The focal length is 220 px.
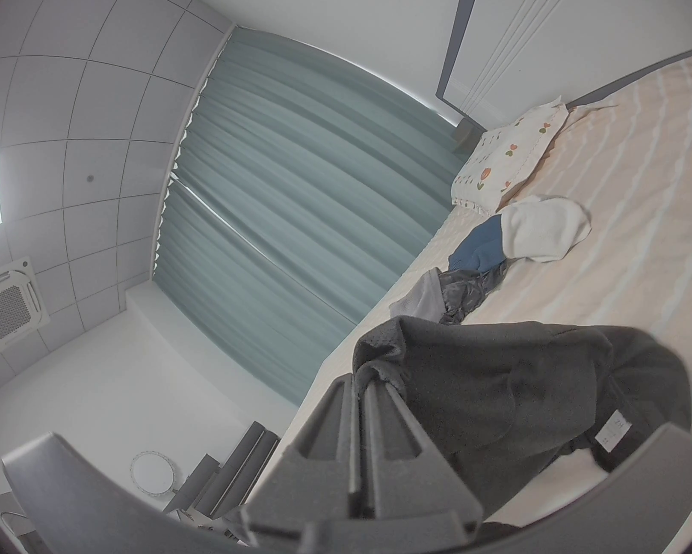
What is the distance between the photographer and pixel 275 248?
1.884 m

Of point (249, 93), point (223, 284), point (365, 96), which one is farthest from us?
point (223, 284)

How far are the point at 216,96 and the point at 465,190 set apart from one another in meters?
2.293

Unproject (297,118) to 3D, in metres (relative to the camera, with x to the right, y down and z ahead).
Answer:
(-0.381, -1.205, 1.441)

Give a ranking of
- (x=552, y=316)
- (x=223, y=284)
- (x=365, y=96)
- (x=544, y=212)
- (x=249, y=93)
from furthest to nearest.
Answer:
(x=223, y=284), (x=249, y=93), (x=365, y=96), (x=544, y=212), (x=552, y=316)

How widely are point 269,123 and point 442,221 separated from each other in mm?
1565

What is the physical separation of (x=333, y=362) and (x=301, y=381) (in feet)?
4.180

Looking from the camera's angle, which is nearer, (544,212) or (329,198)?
(544,212)

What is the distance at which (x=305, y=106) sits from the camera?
1.392 m

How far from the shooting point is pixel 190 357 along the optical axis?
2339mm

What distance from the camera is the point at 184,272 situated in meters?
2.371

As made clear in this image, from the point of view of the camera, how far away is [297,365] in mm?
2343

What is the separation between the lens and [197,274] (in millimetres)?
2302

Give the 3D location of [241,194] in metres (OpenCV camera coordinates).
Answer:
(-0.938, -0.722, 1.786)

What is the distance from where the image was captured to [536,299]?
0.284 meters

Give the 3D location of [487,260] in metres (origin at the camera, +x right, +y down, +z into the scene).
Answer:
(0.288, -0.030, 0.402)

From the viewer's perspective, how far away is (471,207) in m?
0.809

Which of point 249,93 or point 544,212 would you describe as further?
point 249,93

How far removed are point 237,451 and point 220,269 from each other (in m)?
1.979

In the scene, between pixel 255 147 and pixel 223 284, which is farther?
pixel 223 284

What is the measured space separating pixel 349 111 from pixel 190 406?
11.403 feet

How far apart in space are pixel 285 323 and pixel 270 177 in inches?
53.89

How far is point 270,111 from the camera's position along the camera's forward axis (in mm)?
1461
